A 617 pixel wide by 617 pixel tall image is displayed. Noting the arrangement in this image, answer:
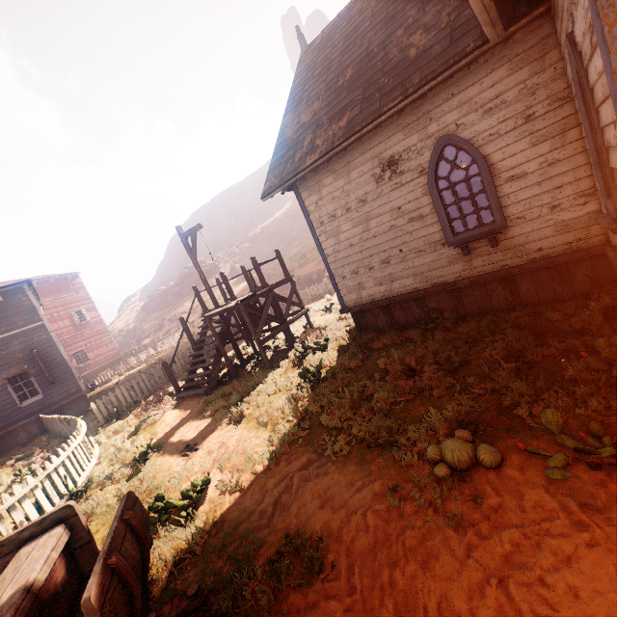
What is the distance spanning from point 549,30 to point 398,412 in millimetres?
6651

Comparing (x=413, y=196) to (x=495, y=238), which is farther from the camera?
(x=413, y=196)

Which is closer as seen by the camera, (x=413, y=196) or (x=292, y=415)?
(x=292, y=415)

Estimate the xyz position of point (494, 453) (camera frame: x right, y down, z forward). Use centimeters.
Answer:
(200, 156, 333)

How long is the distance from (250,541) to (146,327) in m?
51.3

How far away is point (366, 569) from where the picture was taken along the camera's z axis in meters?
2.86

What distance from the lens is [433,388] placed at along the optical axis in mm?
5156

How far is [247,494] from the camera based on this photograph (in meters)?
4.56

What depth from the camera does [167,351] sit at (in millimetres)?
28859

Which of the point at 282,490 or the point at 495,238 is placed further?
the point at 495,238

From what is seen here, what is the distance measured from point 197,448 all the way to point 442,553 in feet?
17.6

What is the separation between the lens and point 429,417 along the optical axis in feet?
13.6

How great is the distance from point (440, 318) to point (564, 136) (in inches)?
164

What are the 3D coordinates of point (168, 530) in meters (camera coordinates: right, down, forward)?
(-2.05, 3.24, 4.50)

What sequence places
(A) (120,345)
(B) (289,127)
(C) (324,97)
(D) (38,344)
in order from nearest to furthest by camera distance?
(C) (324,97)
(B) (289,127)
(D) (38,344)
(A) (120,345)

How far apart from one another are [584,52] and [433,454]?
4.49 meters

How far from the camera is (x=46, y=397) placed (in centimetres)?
1511

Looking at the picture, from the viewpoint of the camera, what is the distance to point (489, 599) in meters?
2.28

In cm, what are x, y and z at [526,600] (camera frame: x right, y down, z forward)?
(155, 207, 219)

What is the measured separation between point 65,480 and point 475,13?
37.0 feet

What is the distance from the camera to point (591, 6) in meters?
2.26

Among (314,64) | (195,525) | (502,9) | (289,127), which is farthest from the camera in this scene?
(314,64)

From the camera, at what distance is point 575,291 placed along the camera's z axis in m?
6.14
